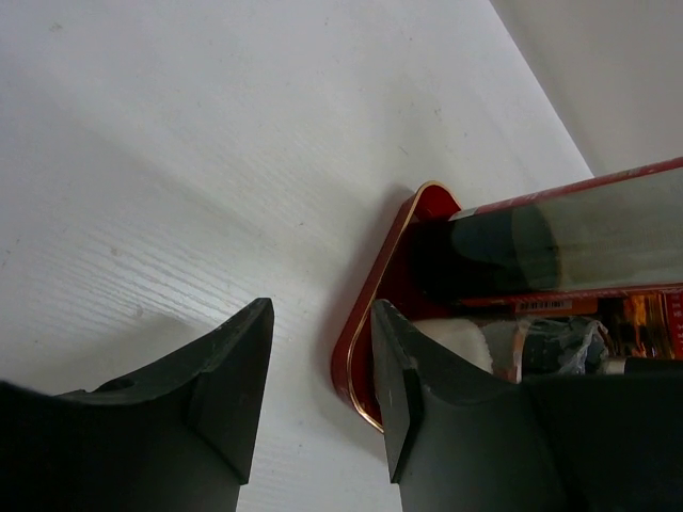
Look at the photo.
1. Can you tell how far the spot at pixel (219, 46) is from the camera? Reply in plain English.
About 21 cm.
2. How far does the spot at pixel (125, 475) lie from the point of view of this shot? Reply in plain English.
Around 6 cm.
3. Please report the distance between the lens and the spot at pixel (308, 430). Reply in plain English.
The depth is 21 cm.
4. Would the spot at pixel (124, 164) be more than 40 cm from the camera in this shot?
no
